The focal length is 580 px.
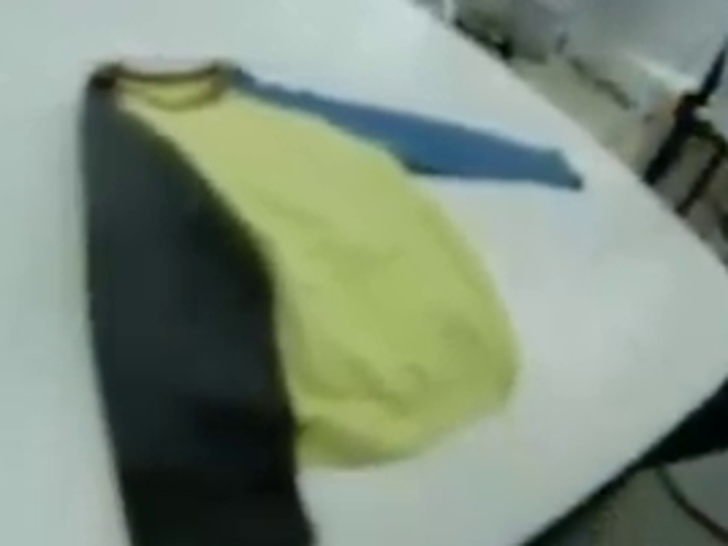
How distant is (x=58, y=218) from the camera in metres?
0.355

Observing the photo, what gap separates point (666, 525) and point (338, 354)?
255mm

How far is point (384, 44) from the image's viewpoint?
86.4cm

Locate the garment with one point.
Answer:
[283,286]

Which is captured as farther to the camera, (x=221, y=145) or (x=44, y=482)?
(x=221, y=145)

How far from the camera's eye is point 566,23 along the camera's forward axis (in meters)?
3.246

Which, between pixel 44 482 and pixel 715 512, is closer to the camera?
pixel 44 482

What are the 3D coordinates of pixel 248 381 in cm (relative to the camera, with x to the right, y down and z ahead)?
(-6.0, 5.7, 29.6)

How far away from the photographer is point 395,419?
1.073 ft

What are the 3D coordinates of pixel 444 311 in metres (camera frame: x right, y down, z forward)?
(0.056, 0.025, 0.399)

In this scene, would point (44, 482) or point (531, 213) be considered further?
point (531, 213)

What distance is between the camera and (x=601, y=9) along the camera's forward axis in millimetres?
4465

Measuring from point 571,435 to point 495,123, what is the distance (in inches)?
19.55

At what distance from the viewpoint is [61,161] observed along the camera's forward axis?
40.1cm

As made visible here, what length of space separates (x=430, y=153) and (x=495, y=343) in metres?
0.271

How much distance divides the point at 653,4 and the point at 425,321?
504.5cm

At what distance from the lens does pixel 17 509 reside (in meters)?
0.211

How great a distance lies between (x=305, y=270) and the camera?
1.250 ft
